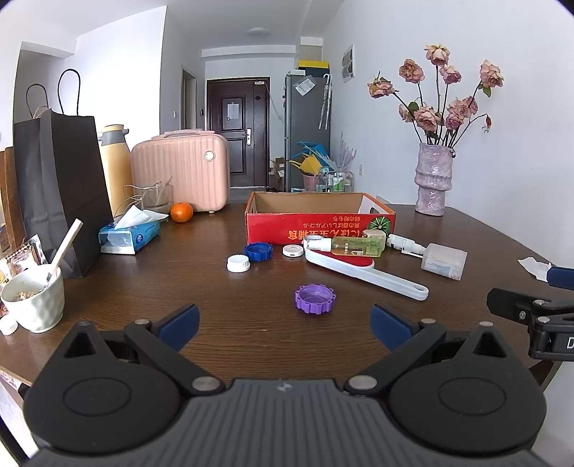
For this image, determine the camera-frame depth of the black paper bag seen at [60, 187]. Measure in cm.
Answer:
Depth: 35.4 cm.
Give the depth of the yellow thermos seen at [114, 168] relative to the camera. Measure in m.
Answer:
The depth is 0.711 m.
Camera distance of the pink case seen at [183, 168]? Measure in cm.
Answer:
Around 73.2 cm.
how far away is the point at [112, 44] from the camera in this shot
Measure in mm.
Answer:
It's roughly 2080 mm from the lens.
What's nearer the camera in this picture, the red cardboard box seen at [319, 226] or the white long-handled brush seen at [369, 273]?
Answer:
The white long-handled brush is nearer the lens.
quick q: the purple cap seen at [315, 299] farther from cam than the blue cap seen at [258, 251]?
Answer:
nope
